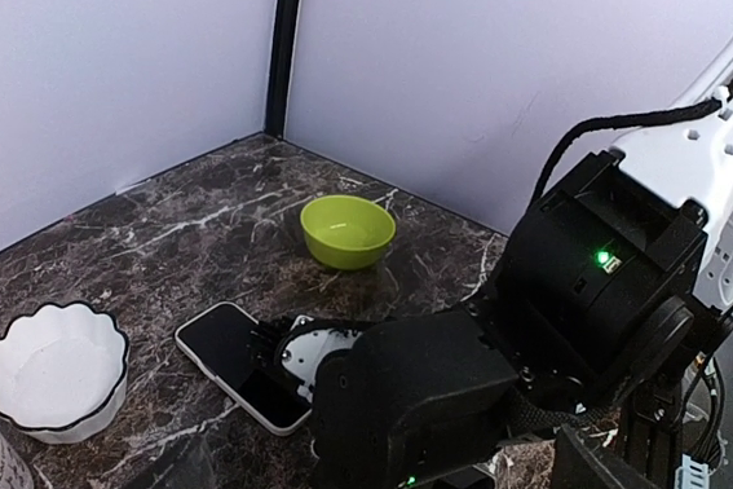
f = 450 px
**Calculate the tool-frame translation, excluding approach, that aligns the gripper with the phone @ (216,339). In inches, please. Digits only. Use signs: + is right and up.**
-6.0, -6.6

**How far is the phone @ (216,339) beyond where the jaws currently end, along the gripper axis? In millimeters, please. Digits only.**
252

